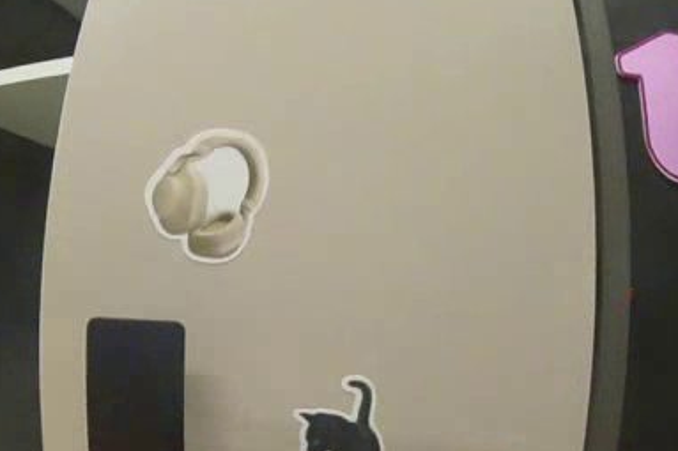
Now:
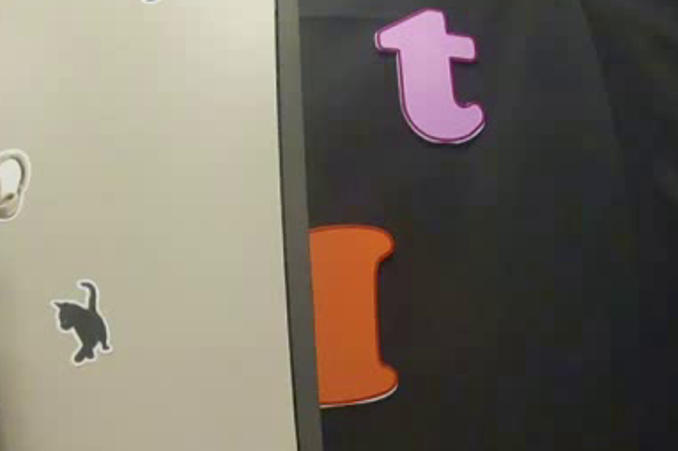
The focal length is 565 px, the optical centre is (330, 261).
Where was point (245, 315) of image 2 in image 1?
[546, 407]
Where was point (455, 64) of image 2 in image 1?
out of view
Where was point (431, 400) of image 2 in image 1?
out of view
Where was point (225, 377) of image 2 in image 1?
out of view
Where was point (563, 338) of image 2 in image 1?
out of view
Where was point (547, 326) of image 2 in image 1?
out of view
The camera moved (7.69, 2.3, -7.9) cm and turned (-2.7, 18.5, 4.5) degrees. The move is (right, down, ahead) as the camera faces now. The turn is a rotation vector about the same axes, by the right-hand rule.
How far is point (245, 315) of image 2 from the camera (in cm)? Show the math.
In image 1: (546, 407)
Lens distortion: too large to triangulate
Depth ≈ 35.0 cm
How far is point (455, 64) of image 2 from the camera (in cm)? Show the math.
In image 1: out of view, so can't triangulate
Depth ≈ 92.4 cm
